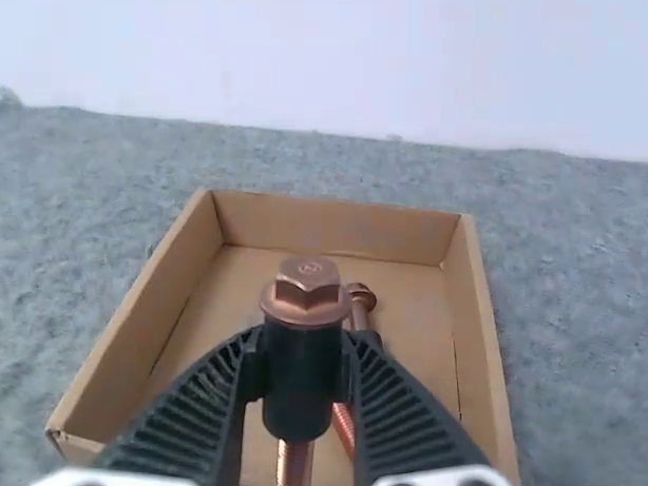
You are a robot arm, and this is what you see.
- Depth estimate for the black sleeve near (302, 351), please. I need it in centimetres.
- about 10.4 centimeters
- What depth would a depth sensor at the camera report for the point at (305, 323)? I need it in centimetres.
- about 10.1 centimeters
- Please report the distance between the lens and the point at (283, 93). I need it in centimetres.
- about 39.2 centimeters
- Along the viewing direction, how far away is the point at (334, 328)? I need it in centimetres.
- about 10.5 centimeters
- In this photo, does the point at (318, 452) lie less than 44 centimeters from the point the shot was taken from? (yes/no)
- yes
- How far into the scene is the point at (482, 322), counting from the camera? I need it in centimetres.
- about 20.4 centimeters
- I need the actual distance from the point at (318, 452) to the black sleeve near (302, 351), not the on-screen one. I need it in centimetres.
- about 10.6 centimeters
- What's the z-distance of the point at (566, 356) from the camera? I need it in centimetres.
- about 22.8 centimeters
